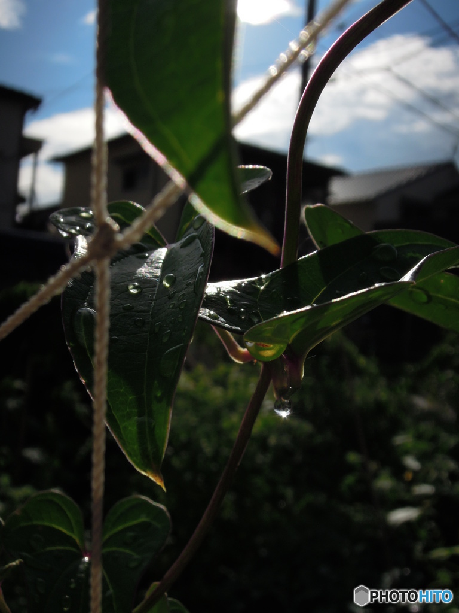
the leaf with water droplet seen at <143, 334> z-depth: 186 millimeters
